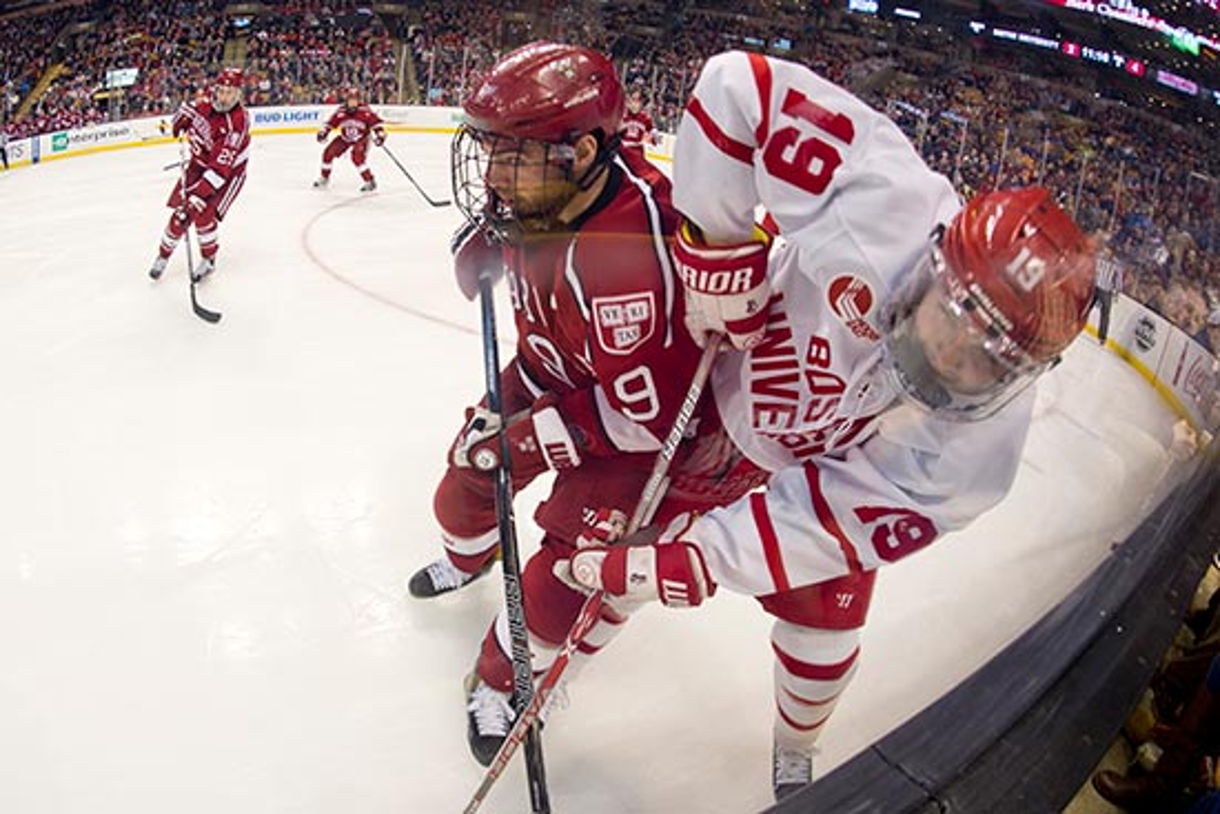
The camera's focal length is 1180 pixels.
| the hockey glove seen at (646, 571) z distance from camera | 241.8 centimetres |
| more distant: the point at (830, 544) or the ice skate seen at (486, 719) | the ice skate seen at (486, 719) |
